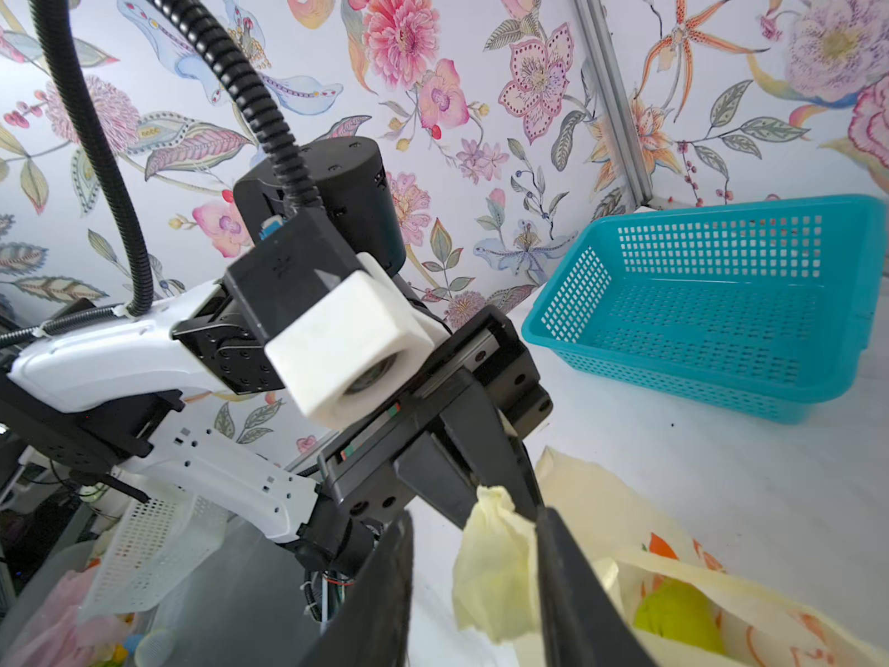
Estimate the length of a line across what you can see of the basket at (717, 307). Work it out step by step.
True span ≈ 37.1 cm
Edge pixels: (574, 244), (872, 322)
Apparent span = √((872 - 574)² + (322 - 244)²) = 308 px
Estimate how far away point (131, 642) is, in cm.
72.7
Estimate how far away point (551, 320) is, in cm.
58.9
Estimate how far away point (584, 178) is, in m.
0.793
